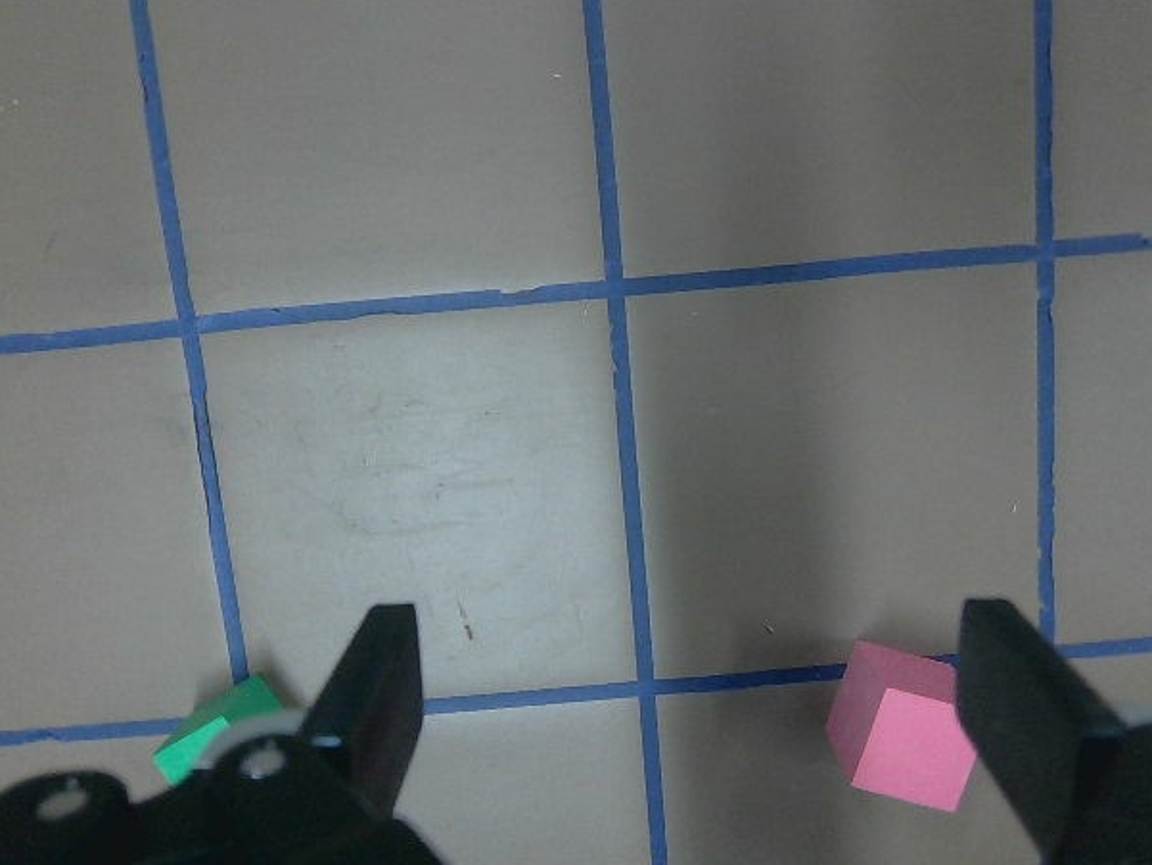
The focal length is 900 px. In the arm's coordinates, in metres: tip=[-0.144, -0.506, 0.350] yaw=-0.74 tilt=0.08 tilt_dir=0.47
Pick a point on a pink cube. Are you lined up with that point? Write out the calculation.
Pink cube: at (899, 741)
Going straight down, the gripper lands at: (641, 386)
Offset right in the image ≈ 0.136 m
Offset up in the image ≈ -0.190 m
Image right, in the arm's axes = (cos(yaw), sin(yaw)) = (cos(-0.74), sin(-0.74)) = (0.738, -0.674)
Image up, in the arm's axes = (-sin(yaw), cos(yaw)) = (0.674, 0.738)
Move = offset right · image right + offset up · image up = 0.136 · (0.738, -0.674) + (-0.190) · (0.674, 0.738) = (-0.028, -0.232) m
Target = tip + move = (-0.144, -0.506) + (-0.028, -0.232) = (-0.172, -0.738) m
Distance to move = √((-0.028)² + (-0.232)²) = 0.234 m
Lined up (within 0.02 m)? 0.234 ≥ 0.02, so no
